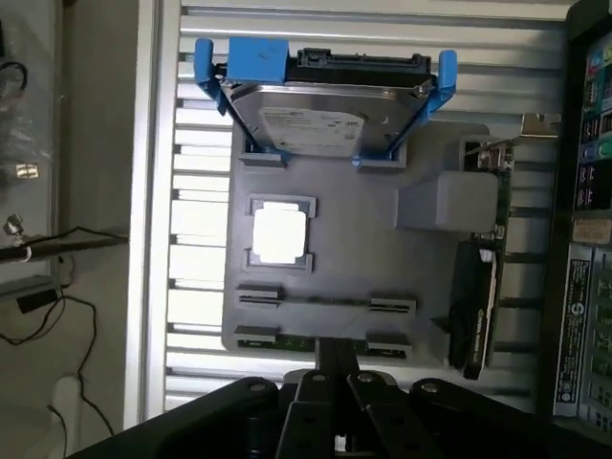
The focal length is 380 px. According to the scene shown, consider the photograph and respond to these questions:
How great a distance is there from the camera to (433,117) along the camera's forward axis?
32.1 cm

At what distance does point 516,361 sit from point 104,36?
1.379 m

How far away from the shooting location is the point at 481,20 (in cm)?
31.9

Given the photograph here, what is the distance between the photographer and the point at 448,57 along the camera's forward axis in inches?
6.21

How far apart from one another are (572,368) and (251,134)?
1.045 feet

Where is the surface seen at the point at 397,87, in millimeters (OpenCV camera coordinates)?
(42, -66, 170)

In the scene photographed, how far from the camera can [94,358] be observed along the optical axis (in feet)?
3.972

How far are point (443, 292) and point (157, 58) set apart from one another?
1.060 feet

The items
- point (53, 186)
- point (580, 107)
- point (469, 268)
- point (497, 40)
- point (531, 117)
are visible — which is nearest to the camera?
point (531, 117)

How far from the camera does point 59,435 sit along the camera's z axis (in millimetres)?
1222

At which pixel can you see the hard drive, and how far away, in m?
[310,124], 0.224 m

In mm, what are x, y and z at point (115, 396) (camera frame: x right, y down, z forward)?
(-617, 527, 1209)

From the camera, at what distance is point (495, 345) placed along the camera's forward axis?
1.072 feet

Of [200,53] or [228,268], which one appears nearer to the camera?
[200,53]

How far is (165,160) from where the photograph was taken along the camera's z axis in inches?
13.06

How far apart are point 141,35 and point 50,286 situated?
1.008m

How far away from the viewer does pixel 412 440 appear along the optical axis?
0.246ft

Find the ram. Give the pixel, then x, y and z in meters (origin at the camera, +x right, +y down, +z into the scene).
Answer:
(299, 339), at (-0.005, 0.090, 0.318)
